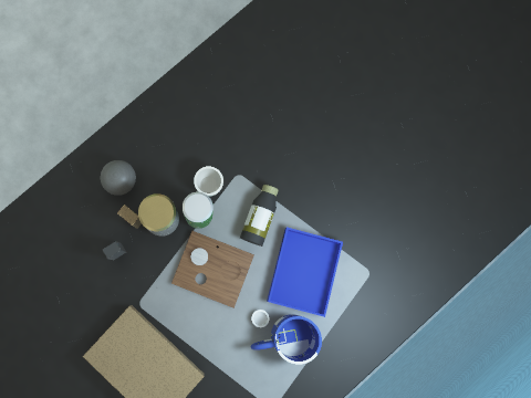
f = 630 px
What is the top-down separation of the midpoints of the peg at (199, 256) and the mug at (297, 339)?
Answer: 22.9 cm.
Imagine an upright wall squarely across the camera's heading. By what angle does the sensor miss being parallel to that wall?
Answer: 81 deg.
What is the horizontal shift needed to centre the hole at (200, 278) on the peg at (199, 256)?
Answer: 4.1 cm.
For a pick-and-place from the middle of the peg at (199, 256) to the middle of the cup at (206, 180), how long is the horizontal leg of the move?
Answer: 14.1 cm.
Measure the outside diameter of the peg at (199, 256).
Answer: 3.2 cm.
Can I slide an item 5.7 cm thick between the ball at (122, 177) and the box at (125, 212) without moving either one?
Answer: No.
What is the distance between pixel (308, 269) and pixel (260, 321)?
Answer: 13.3 cm.
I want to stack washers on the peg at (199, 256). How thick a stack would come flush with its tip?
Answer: 0.7 cm.
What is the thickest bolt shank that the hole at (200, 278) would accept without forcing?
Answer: 2.2 cm.
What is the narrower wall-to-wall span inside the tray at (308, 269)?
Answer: 10.1 cm.
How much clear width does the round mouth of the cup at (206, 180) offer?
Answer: 4.7 cm.
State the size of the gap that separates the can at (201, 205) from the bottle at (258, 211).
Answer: 6.2 cm.
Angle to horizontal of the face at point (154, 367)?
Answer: 0 deg.
